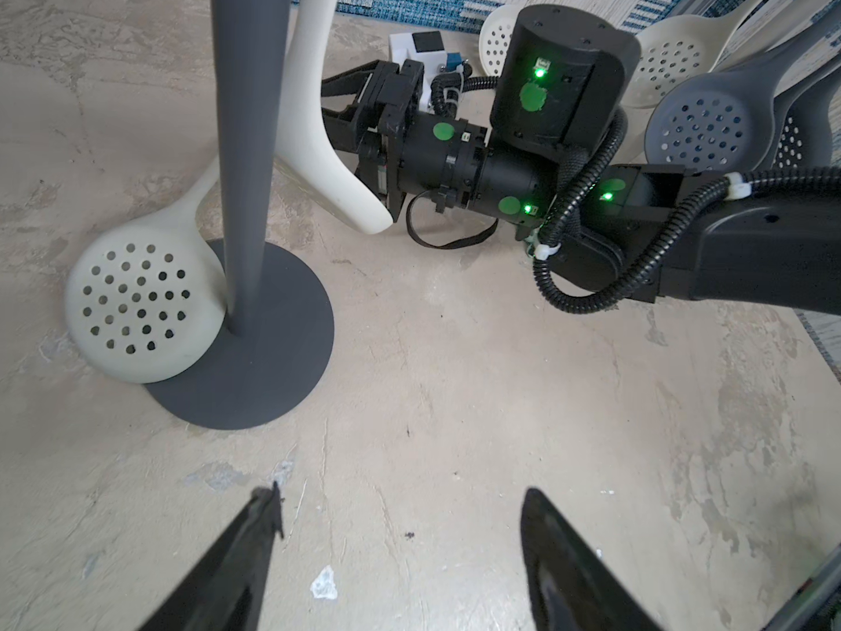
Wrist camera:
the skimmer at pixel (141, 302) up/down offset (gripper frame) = down by 31 millimeters
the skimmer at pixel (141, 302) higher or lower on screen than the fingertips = higher
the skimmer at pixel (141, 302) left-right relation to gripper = left
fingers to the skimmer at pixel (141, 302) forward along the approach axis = 151 millimeters
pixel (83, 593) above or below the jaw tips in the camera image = below
